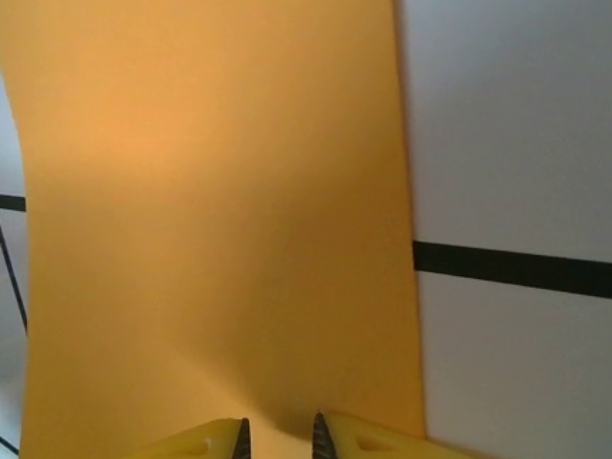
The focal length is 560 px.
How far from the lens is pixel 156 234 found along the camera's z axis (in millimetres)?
105

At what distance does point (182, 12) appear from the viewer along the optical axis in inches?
3.34

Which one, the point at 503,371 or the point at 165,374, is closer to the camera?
the point at 503,371

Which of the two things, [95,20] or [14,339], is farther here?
[14,339]

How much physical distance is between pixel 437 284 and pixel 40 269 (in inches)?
4.14

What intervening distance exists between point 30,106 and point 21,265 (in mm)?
50

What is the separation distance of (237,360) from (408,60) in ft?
0.201

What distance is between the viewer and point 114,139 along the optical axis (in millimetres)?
105

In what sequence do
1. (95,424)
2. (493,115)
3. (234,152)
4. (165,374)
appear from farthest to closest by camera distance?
(95,424) > (165,374) > (234,152) > (493,115)

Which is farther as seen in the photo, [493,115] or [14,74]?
[14,74]

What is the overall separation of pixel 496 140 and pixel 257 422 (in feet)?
0.223

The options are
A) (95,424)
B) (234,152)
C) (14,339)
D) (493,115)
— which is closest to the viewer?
(493,115)

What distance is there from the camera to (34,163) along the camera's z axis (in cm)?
12.6

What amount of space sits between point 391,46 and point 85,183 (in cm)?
7.5

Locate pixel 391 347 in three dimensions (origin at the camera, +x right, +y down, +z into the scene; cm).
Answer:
(1.2, 1.7, 8.0)

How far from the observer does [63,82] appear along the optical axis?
0.110 metres

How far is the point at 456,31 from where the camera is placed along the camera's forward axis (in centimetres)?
6.2

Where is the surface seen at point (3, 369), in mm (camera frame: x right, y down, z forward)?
(-103, 48, 184)

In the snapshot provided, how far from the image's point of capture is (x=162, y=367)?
118 mm

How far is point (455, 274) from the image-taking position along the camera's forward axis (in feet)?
0.233

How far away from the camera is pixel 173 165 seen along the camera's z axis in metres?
0.097

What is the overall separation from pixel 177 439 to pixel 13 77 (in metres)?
0.089

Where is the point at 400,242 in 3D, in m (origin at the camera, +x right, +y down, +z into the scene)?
(0.012, 0.002, 0.074)
